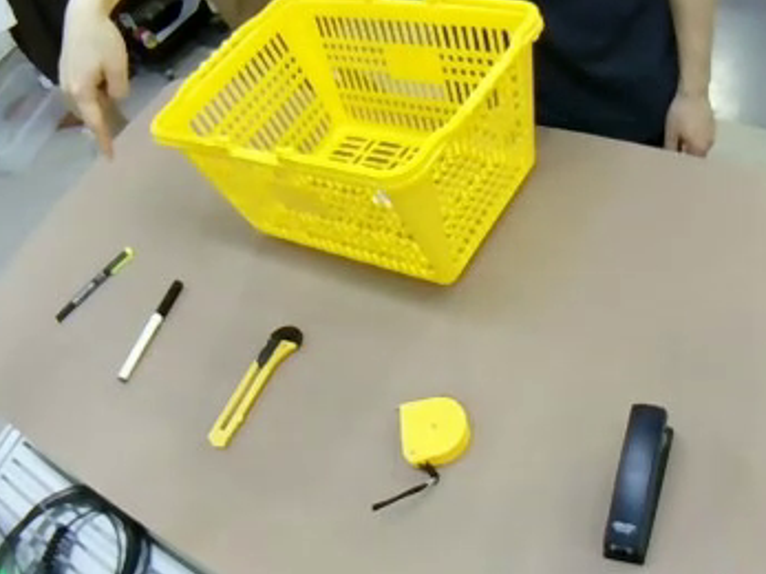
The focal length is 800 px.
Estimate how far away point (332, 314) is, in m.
0.81
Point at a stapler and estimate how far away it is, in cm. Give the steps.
Location: (641, 480)
Opposite edges: (623, 562), (654, 404)
Span in the image = √((654 − 623)² + (562 − 404)²) = 161 px
Real span ≈ 12.1 cm
Distance = focal length × real span ÷ span in the image = 800 × 12.1 ÷ 161 = 60.1 cm
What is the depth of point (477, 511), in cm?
65.0
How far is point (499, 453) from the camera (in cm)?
67.5
